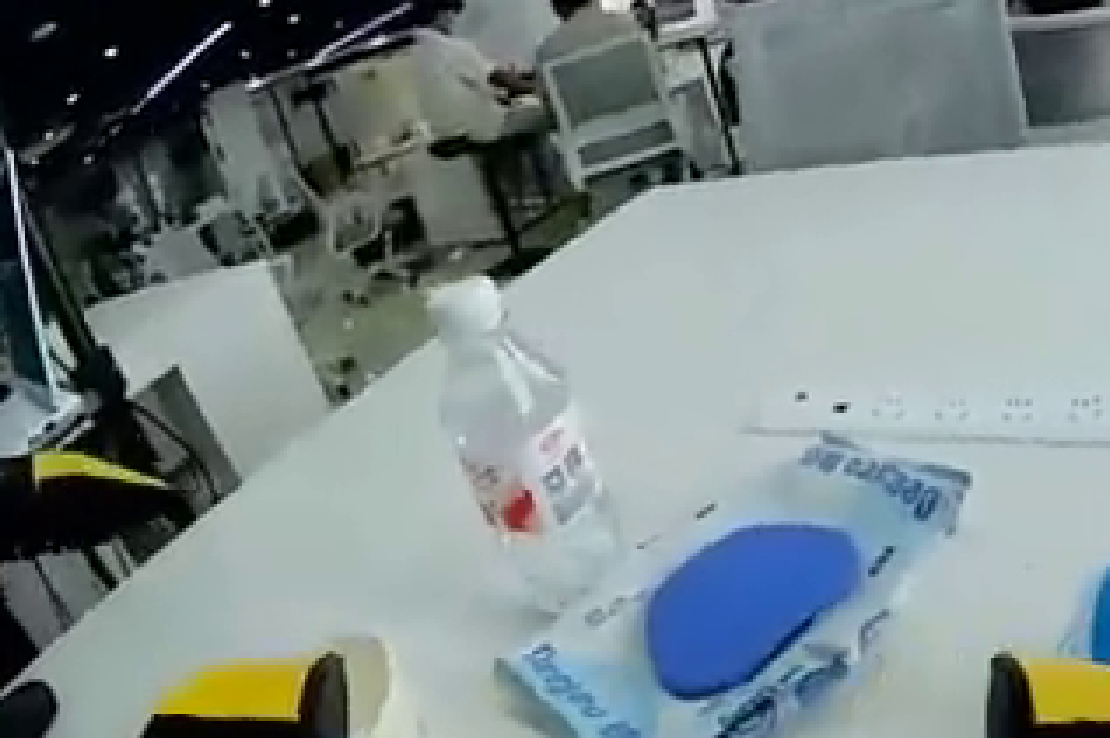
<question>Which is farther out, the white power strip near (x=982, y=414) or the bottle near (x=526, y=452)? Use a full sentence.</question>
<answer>Checking the white power strip near (x=982, y=414) against the bottle near (x=526, y=452), the farther from the camera turns out to be the white power strip.</answer>
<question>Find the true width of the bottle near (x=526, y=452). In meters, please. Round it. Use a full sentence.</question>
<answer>A grasp on the bottle near (x=526, y=452) requires a jaw opening of about 0.06 meters.</answer>
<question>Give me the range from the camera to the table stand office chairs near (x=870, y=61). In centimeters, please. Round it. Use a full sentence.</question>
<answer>Looking through the camera, the table stand office chairs near (x=870, y=61) is about 110 centimeters away.</answer>
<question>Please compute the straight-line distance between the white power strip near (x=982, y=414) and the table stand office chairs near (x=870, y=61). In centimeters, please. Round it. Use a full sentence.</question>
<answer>Between the white power strip near (x=982, y=414) and the table stand office chairs near (x=870, y=61), the distance is 84 centimeters.</answer>
